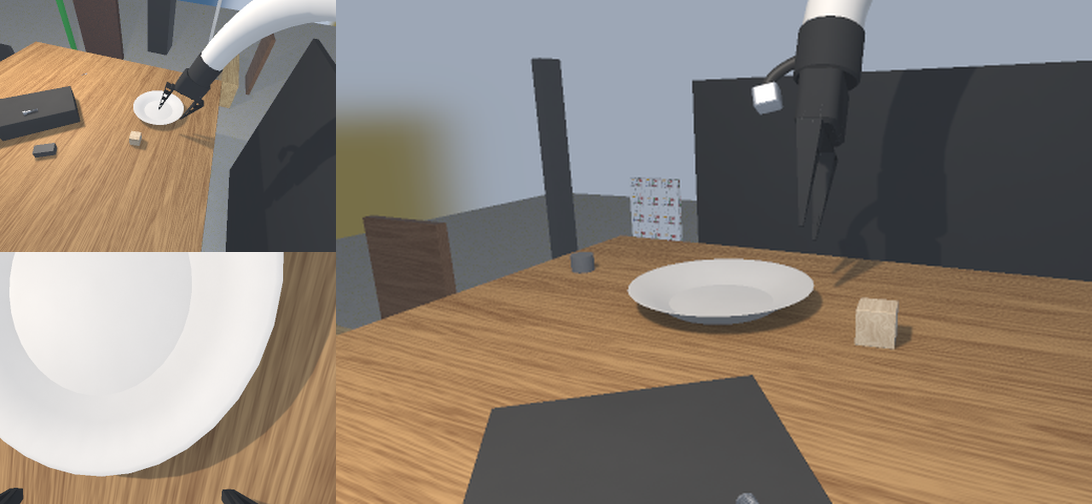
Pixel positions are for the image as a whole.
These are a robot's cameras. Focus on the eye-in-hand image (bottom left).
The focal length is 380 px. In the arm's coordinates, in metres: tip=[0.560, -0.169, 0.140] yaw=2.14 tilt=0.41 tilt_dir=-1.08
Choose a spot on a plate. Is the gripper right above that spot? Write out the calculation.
Plate: pixel (105, 318)
Spot straight below the gripper: (160, 461)
Error right in the picture ~ -0.041 m
Error up in the picture ~ 0.071 m
Picture right, in the arm's axes = (cos(yaw), sin(yaw)) = (cos(2.14), sin(2.14)) = (-0.539, 0.842)
Picture up, in the arm's axes = (-sin(yaw), cos(yaw)) = (-0.842, -0.539)
Move = error right * picture right + error up * picture up = -0.041 * (-0.539, 0.842) + 0.071 * (-0.842, -0.539) = (-0.038, -0.073) m
Target = tip + move = (0.560, -0.169) + (-0.038, -0.073) = (0.522, -0.242) m
Length of the move = sqrt((-0.038)**2 + (-0.073)**2) = 0.082 m
Lined up (within 0.02 m)? 0.082 >= 0.02, so no
